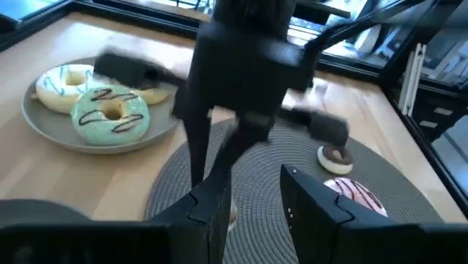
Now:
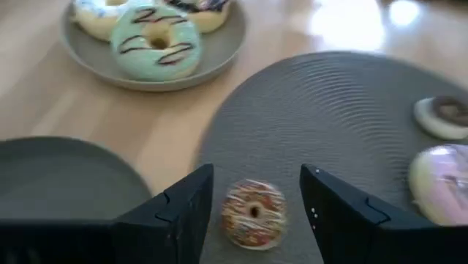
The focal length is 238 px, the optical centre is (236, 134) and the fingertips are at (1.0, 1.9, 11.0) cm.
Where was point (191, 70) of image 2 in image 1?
[141, 135]
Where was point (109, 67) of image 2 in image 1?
[67, 136]
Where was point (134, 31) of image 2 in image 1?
[93, 107]
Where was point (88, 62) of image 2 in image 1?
[46, 131]
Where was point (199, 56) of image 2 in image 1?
[148, 124]
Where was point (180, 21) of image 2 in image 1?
[132, 97]
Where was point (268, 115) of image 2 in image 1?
[206, 167]
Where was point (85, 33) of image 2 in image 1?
[45, 107]
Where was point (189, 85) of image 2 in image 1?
[139, 147]
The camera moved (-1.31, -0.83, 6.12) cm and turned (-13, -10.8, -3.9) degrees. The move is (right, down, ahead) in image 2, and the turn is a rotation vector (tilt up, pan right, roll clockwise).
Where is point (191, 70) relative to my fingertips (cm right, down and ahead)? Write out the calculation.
Match in image 1: (141, 135)
Lens distortion: small
Corrected for the turn = (141, 135) rotated by (13, 10.8, 3.9) degrees = (190, 77)
Shift in y = 77 - 70 = 7 px, too small to triangulate
Depth ≈ 22.6 cm
Right of the camera = (x - centre x) × depth / focal length = (191 - 236) × 22.6 / 238 = -4.3 cm
Down from the camera = (y - centre y) × depth / focal length = (70 - 134) × 22.6 / 238 = -6.1 cm
Offset = (right, down, depth) - fingertips = (-4.3, -6.1, 22.6) - (1.0, 1.9, 11.0) = (-5.3, -8.0, 11.6) cm
Between the fingers? no
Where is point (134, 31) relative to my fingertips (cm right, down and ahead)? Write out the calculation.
Match in image 1: (93, 107)
Lens distortion: small
Corrected for the turn = (93, 107) rotated by (13, 10.8, 3.9) degrees = (146, 47)
Shift in y = 47 - 31 = 16 px
Pixels from centre = 47 - 134 = -87 px
Depth = (focal length × move down - pixels from centre × move ahead) / shift = (238 × (-0.83) - (-87) × 6.12) / 16 = (-197.54 - (-532.44)) / 16 = 334.9 / 16 = 20.9 cm
Right of the camera = (x - centre x) × depth / focal length = (134 - 236) × 20.9 / 238 = -9.0 cm
Down from the camera = (y - centre y) × depth / focal length = (31 - 134) × 20.9 / 238 = -9.0 cm
Offset = (right, down, depth) - fingertips = (-9.0, -9.0, 20.9) - (1.0, 1.9, 11.0) = (-10.0, -10.9, 9.9) cm
Between the fingers? no
